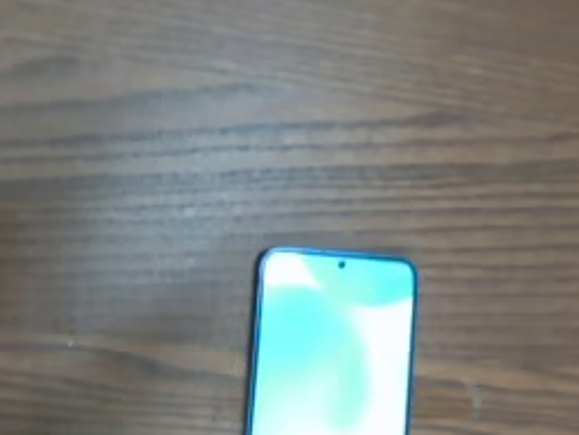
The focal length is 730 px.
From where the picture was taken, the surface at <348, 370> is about 33.6 centimeters away.
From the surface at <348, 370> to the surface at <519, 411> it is 9.6 centimeters.
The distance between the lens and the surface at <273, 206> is 33.8 centimeters.
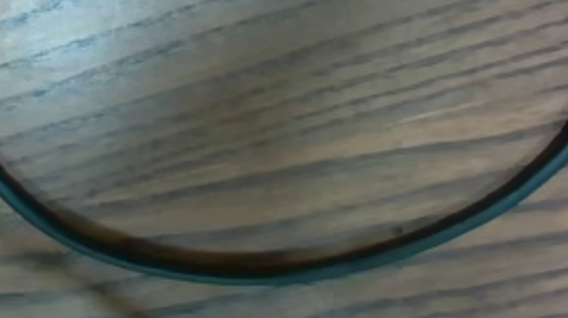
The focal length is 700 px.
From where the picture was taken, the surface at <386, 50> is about 16.9 centimeters away.
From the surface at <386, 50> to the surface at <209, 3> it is 4.2 centimeters.
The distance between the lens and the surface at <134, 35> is 15.8 centimeters.
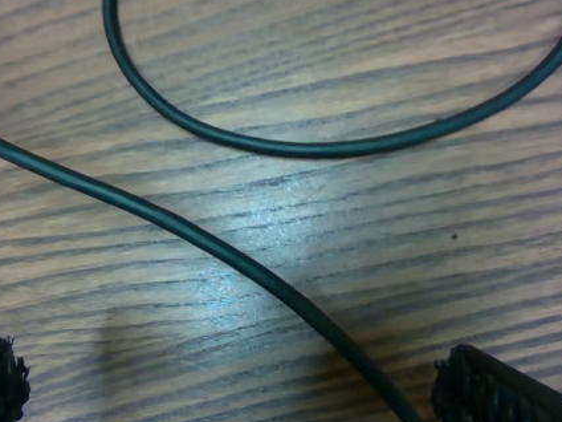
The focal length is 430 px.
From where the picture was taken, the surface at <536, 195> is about 13.2 centimeters away.
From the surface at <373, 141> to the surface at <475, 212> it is 3.6 centimeters.
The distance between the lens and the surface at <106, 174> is 13.7 centimeters.
